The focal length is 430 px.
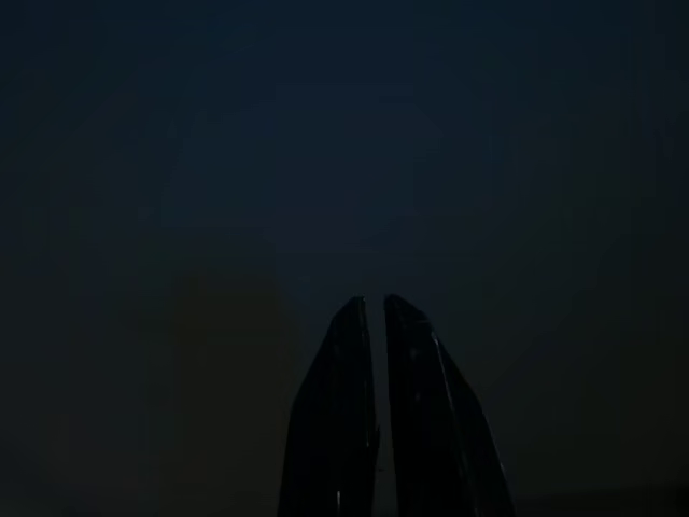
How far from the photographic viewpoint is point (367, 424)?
0.07m

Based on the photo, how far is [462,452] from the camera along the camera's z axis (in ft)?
0.22
